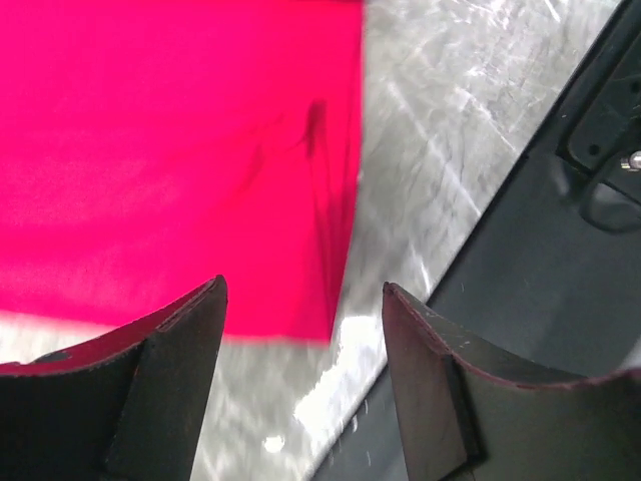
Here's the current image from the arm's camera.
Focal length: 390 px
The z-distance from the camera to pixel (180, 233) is 8.9 in.
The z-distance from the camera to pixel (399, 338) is 4.8 in.
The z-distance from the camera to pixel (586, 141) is 8.5 in.
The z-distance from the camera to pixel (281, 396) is 9.3 in.
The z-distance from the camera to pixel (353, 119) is 8.8 in.
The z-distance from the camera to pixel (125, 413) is 2.9 in.
